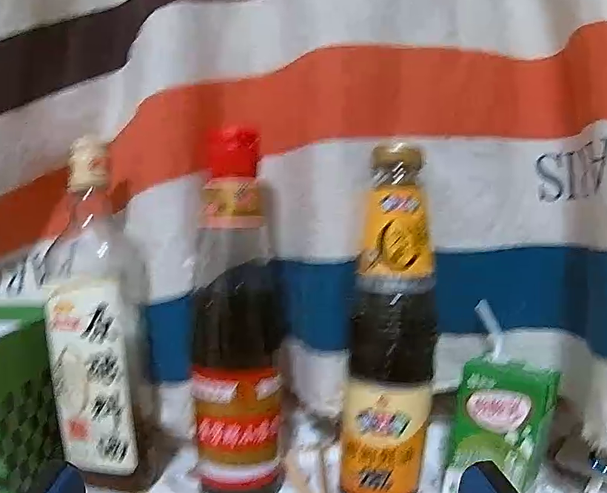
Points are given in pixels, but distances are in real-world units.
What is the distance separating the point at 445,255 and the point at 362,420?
128mm

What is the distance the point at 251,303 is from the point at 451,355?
0.157m

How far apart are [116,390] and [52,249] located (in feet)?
0.356

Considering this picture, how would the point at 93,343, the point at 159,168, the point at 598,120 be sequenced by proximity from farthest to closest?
the point at 159,168 > the point at 93,343 > the point at 598,120

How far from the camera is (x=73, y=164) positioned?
281 millimetres

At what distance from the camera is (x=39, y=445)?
0.270 m

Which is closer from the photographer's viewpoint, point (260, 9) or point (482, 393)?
point (482, 393)

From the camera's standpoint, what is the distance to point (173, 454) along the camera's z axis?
346 mm

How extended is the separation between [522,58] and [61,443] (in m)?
0.467

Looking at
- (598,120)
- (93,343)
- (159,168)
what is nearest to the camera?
(598,120)

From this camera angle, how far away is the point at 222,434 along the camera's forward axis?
10.88 inches

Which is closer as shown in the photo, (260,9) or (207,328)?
(207,328)

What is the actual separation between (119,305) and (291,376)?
140 mm

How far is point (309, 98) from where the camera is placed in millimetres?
296

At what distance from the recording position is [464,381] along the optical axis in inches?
11.42

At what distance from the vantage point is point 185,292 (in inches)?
12.03

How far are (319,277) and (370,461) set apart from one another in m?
0.127

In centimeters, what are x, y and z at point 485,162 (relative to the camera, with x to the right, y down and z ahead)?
(12.9, -6.4, 30.2)

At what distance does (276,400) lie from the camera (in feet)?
0.957

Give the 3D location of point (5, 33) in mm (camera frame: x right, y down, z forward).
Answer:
(-224, -181, 273)

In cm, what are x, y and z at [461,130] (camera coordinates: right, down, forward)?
(10.9, -8.4, 29.7)

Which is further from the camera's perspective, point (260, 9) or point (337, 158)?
point (260, 9)

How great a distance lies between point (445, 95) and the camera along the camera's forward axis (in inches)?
11.49
